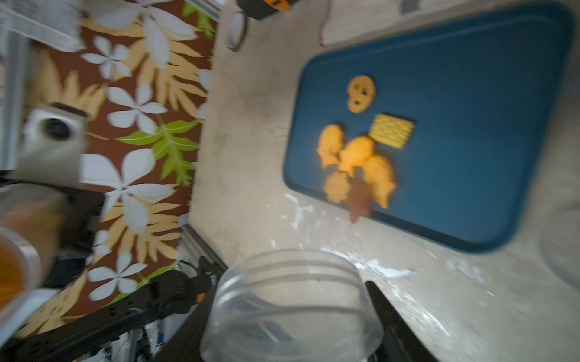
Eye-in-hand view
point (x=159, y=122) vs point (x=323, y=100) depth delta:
0.32 m
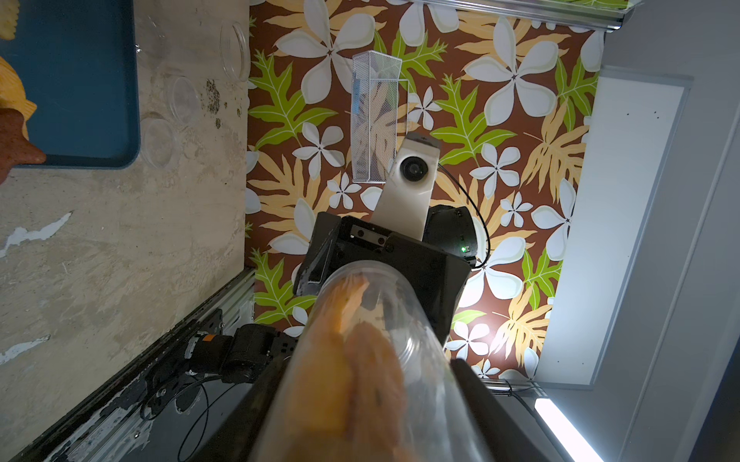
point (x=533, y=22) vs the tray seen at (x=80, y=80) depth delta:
0.44 m
